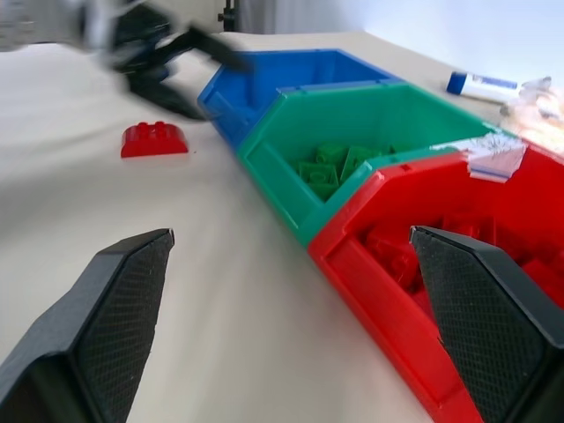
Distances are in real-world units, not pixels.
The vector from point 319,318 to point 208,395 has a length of 7.7 cm.
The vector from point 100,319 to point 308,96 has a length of 25.5 cm.
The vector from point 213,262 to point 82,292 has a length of 18.1 cm.
